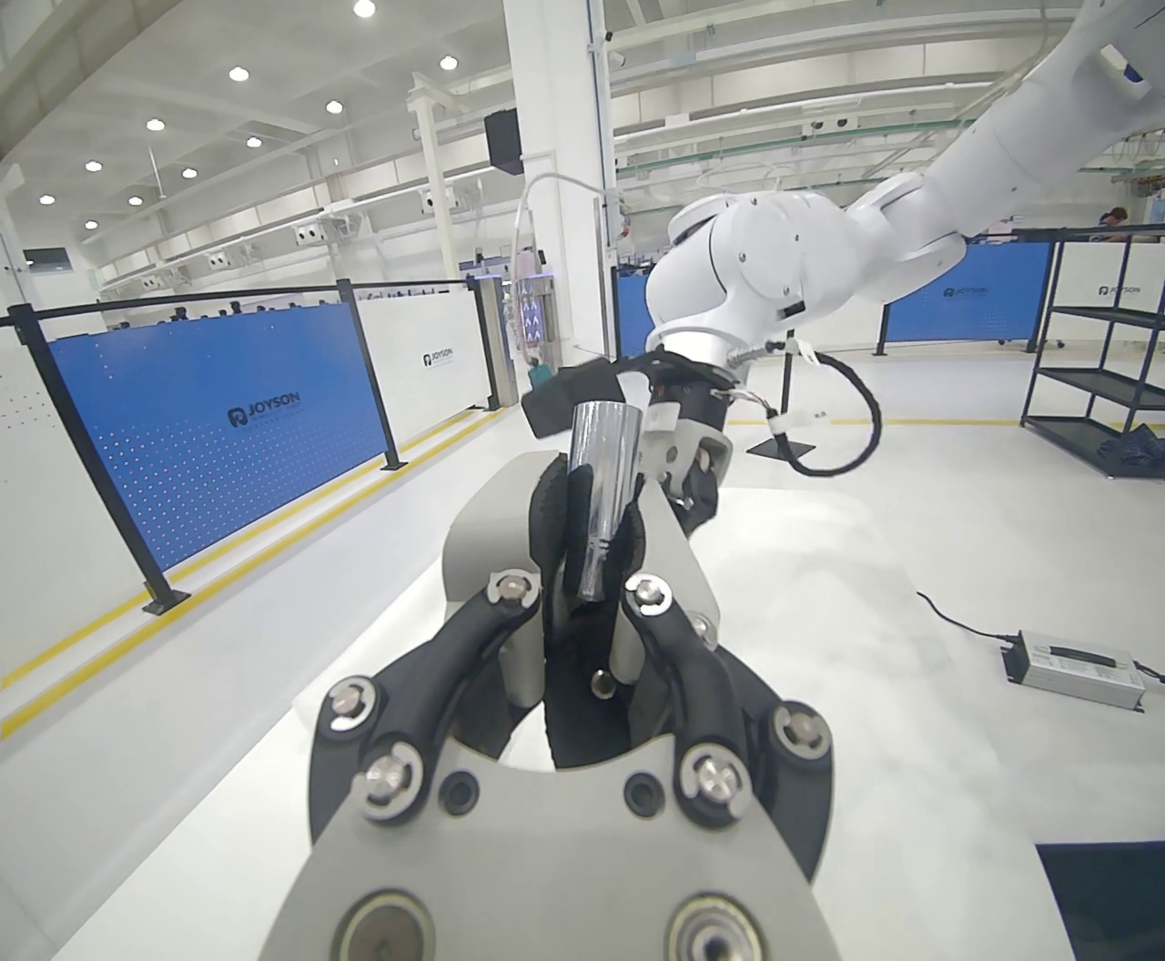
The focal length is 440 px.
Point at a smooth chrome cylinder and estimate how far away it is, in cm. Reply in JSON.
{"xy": [604, 441], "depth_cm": 11.6}
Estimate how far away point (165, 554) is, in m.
1.763
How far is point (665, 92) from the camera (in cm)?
520.0
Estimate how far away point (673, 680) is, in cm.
7.6
